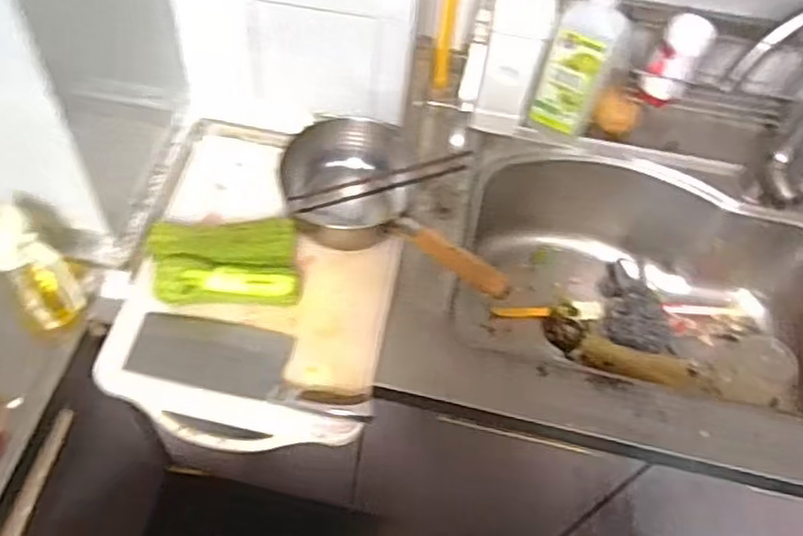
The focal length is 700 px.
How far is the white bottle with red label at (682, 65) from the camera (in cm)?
89.9
